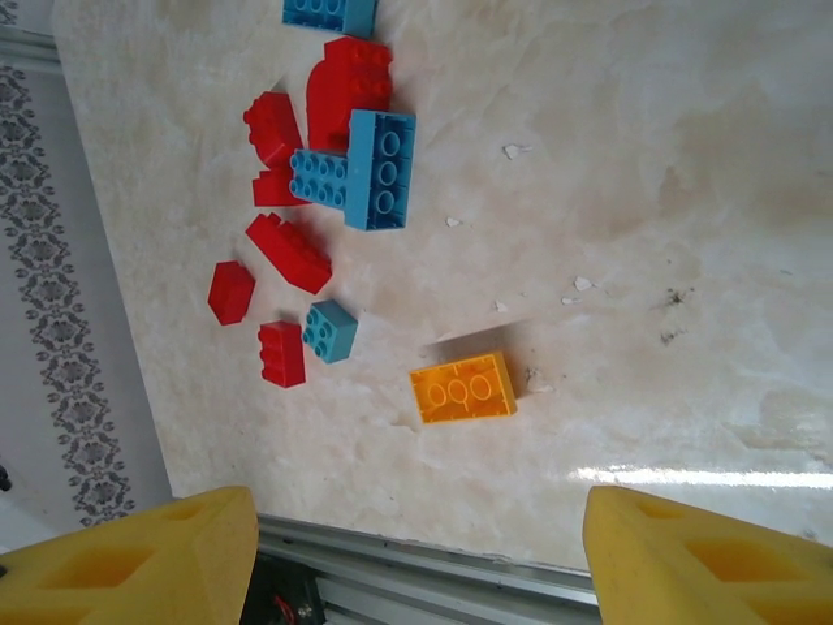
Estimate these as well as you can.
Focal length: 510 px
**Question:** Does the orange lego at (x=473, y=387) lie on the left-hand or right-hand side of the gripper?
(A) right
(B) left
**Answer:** (A) right

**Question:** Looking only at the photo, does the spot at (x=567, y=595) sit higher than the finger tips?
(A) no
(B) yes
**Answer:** (A) no

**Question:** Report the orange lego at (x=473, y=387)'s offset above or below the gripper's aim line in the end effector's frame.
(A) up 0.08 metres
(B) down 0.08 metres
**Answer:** (B) down 0.08 metres

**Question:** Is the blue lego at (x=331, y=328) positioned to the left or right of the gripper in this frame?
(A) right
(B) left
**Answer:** (B) left

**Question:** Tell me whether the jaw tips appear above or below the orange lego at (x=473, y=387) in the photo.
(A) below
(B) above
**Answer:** (A) below

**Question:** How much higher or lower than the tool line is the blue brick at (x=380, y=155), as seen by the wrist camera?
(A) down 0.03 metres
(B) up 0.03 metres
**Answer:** (B) up 0.03 metres

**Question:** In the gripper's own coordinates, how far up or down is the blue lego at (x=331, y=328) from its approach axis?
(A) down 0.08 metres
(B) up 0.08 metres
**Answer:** (A) down 0.08 metres

